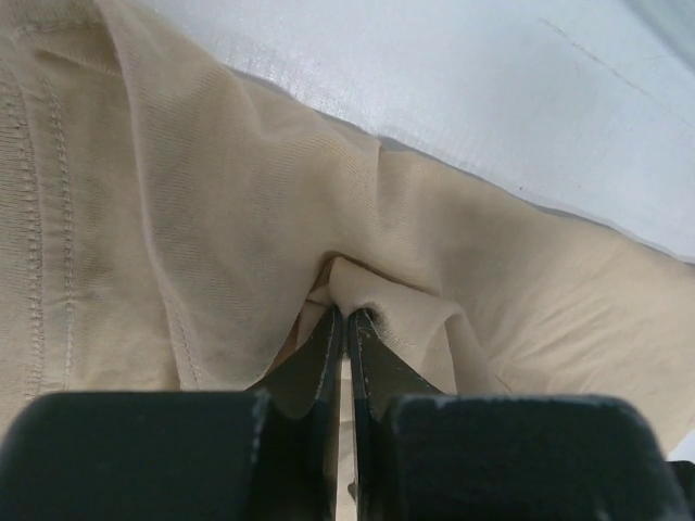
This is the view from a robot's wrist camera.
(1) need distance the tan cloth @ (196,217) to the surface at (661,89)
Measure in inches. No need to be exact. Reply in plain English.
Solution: Straight-line distance, the tan cloth @ (196,217) to the surface at (661,89): 8 inches.
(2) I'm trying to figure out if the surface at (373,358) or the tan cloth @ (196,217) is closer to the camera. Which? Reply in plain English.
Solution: Of the tan cloth @ (196,217) and the surface at (373,358), the one nearer the lens is the surface at (373,358).
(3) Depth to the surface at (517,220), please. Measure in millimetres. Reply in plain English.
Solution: The surface at (517,220) appears at a camera distance of 189 millimetres.
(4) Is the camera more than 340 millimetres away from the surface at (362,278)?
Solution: no
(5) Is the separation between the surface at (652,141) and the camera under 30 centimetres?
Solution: yes
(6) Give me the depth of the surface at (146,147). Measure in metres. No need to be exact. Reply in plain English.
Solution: The camera sees the surface at (146,147) at a depth of 0.10 metres.
